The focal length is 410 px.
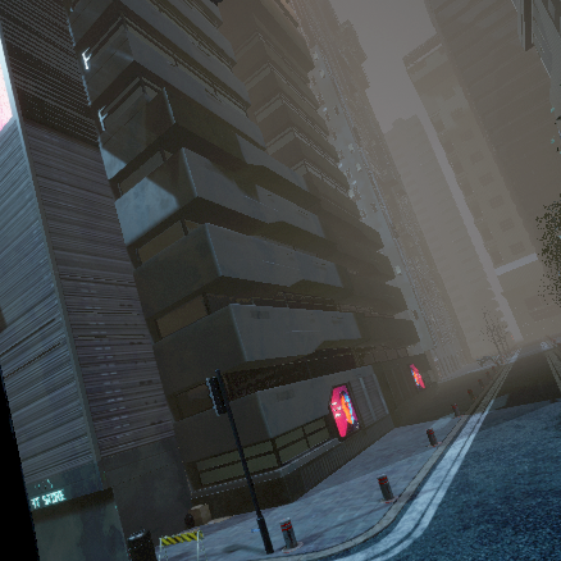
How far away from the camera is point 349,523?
812 centimetres

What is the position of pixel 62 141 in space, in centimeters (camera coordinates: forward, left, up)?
(1649, 805, 503)

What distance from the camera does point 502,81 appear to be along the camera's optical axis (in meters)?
67.3

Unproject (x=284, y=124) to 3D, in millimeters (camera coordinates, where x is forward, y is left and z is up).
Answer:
(32990, -466, 11662)

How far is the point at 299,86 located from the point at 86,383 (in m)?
33.6

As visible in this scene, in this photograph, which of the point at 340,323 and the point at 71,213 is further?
the point at 340,323

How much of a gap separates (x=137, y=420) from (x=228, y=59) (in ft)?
71.1

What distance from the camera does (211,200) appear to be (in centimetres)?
1541

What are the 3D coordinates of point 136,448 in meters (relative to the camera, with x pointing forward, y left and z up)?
(12.96, 4.62, -5.47)

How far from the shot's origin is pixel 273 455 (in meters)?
12.7

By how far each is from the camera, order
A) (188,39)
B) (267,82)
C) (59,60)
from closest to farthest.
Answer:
(59,60) < (188,39) < (267,82)

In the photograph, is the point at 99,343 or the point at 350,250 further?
the point at 350,250

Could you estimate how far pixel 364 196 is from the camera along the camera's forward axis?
181ft

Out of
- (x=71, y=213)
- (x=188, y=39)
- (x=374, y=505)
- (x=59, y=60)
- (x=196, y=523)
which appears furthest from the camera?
(x=188, y=39)

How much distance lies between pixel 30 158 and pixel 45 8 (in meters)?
8.33

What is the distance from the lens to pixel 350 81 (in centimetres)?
7504

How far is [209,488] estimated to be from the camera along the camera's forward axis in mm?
13381

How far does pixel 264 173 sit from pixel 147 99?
6.37 metres

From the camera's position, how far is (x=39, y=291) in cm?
1412

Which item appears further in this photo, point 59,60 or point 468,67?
point 468,67

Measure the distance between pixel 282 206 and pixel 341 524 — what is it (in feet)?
49.3

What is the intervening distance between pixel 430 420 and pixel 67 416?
15.3 metres

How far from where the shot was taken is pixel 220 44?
25.5m
